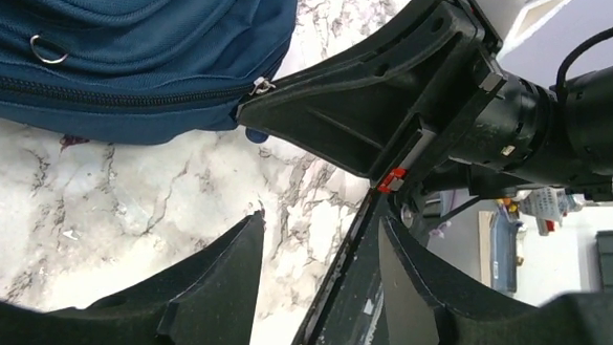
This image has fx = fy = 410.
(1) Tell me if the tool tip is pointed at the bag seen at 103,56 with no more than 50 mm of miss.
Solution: no
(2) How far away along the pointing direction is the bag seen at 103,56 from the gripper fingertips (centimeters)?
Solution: about 7.1 cm
